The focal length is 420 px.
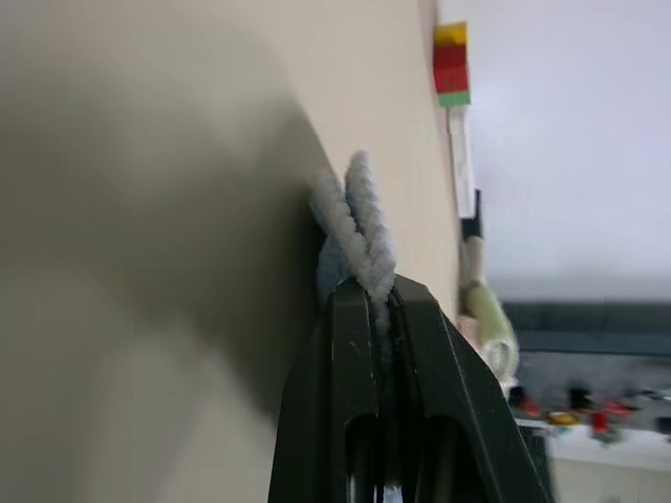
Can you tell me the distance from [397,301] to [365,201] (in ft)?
0.099

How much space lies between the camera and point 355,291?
0.252 feet

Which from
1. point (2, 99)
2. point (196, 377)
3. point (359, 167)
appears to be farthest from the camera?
point (359, 167)

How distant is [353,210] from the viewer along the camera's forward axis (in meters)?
0.098

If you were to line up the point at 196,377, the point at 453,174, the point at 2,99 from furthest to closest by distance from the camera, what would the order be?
the point at 453,174 > the point at 196,377 > the point at 2,99

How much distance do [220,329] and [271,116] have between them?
0.054 meters

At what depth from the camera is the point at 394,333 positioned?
0.073 metres

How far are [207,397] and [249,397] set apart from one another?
12mm

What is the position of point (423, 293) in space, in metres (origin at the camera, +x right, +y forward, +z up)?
(0.016, 0.076, -0.008)

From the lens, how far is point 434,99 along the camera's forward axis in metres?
0.499

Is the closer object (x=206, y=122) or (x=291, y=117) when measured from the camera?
(x=206, y=122)

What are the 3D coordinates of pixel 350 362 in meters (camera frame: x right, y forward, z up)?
(0.002, 0.062, -0.017)

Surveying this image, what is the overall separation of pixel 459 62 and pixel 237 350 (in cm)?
50.3

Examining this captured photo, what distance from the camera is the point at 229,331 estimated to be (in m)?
0.083

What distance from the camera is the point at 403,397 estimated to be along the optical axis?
67 millimetres

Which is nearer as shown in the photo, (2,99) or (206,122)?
(2,99)

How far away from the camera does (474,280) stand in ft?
2.385

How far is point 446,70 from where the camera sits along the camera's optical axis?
0.491 metres

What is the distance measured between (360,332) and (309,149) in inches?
2.84

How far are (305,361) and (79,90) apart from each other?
0.181 ft

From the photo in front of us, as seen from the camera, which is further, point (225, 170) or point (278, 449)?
point (225, 170)

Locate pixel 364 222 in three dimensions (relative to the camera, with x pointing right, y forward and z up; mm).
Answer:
(6, 92, 6)

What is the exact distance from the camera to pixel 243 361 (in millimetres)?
86
